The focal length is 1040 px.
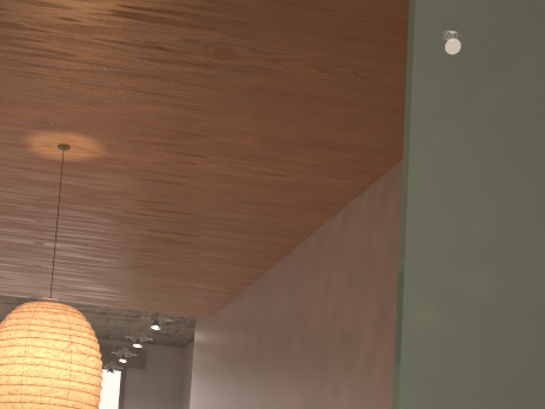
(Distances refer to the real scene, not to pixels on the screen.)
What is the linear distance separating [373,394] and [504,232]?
274 cm

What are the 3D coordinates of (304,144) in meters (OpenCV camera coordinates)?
(0.10, -0.20, 3.67)

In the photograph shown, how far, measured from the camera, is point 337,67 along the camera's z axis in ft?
10.2

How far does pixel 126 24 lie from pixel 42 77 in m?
0.45

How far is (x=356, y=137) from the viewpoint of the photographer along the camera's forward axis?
3599mm

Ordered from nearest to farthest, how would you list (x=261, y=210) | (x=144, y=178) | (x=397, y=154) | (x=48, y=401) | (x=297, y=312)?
(x=48, y=401)
(x=397, y=154)
(x=144, y=178)
(x=261, y=210)
(x=297, y=312)

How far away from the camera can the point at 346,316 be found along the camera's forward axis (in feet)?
13.4

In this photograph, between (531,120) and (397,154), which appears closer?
(531,120)

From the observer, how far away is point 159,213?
176 inches

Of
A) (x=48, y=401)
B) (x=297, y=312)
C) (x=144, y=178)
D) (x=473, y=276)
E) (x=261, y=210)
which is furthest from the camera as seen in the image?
(x=297, y=312)

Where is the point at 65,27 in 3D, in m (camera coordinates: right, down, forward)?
(-0.57, -0.48, 2.91)

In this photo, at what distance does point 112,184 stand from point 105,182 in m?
0.04

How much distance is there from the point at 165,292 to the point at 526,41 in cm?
489

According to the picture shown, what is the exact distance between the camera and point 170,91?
3291 mm

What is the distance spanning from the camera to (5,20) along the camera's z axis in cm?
288

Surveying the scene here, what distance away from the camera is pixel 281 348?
485 centimetres

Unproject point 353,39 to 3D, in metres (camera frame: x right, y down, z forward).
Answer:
(0.21, -0.43, 2.95)

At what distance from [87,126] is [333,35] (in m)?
1.03

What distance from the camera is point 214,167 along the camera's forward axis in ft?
12.8

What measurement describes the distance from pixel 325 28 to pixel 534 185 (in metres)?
1.91

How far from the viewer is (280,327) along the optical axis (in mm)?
4920

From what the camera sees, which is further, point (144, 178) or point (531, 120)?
point (144, 178)
